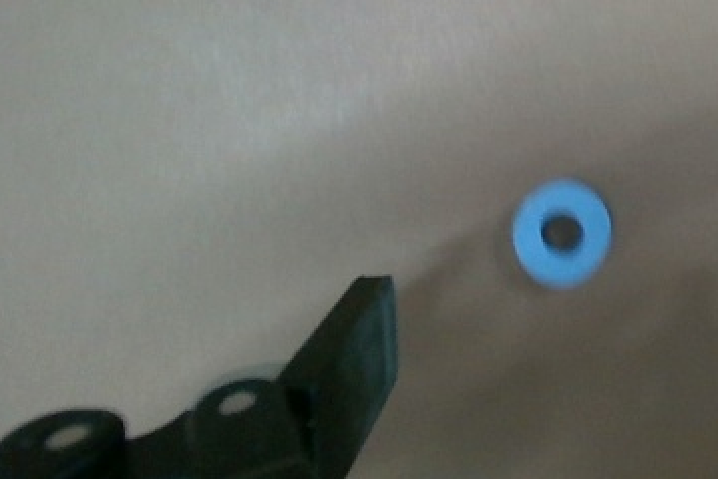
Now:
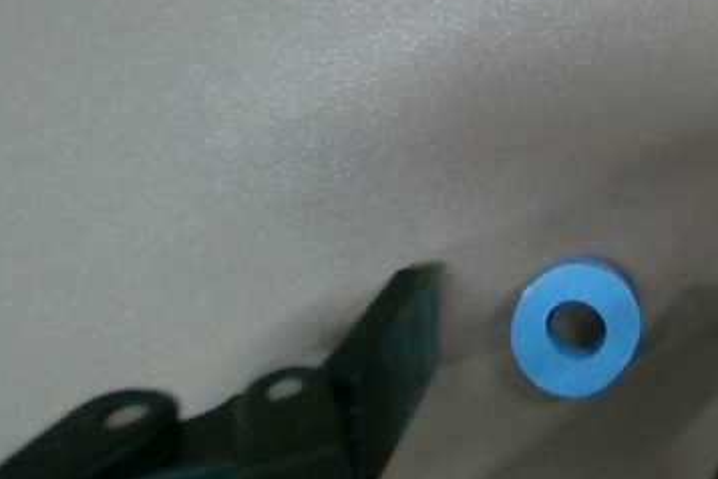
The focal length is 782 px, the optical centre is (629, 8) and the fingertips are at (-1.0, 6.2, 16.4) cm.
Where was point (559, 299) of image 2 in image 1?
[549, 212]
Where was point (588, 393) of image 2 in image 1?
[574, 285]
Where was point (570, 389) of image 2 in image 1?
[559, 282]
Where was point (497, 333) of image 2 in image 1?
[501, 239]
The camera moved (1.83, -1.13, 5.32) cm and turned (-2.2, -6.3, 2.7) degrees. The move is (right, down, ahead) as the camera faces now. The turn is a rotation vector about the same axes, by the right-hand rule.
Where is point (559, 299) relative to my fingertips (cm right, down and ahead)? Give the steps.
In image 1: (549, 212)
Lens distortion: small
Without the rotation = (549, 212) rotated by (2.2, 6.3, -2.7) degrees = (644, 181)
Shift in y = 181 − 299 = -118 px
Pixels from centre = 181 − 8 = 173 px
Depth = (focal length × move down − pixels from centre × move ahead) / shift = (782 × (-1.13) − 173 × 5.32) / (-118) = (-883.66 − 920.36) / (-118) = -1804.02 / (-118) = 15.3 cm
Right of the camera = (x − centre x) × depth / focal length = (559 − 629) × 15.3 / 782 = -1.4 cm
Down from the camera = (y − centre y) × depth / focal length = (299 − 8) × 15.3 / 782 = 5.7 cm
Offset = (right, down, depth) − fingertips = (-1.4, 5.7, 15.3) − (-1.0, 6.2, 16.4) = (-0.4, -0.5, -1.1) cm
Between the fingers? yes
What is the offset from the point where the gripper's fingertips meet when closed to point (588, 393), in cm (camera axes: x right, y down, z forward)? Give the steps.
In image 1: (574, 285)
Lens distortion: small
Without the rotation = (574, 285) rotated by (2.2, 6.3, -2.7) degrees = (672, 252)
Shift in y = 252 − 393 = -141 px
Pixels from centre = 252 − 8 = 244 px
Depth = (focal length × move down − pixels from centre × move ahead) / shift = (782 × (-1.13) − 244 × 5.32) / (-141) = (-883.66 − 1298.08) / (-141) = -2181.74 / (-141) = 15.5 cm
Right of the camera = (x − centre x) × depth / focal length = (588 − 629) × 15.5 / 782 = -0.8 cm
Down from the camera = (y − centre y) × depth / focal length = (393 − 8) × 15.5 / 782 = 7.6 cm
Offset = (right, down, depth) − fingertips = (-0.8, 7.6, 15.5) − (-1.0, 6.2, 16.4) = (0.2, 1.4, -0.9) cm
Between the fingers? maybe
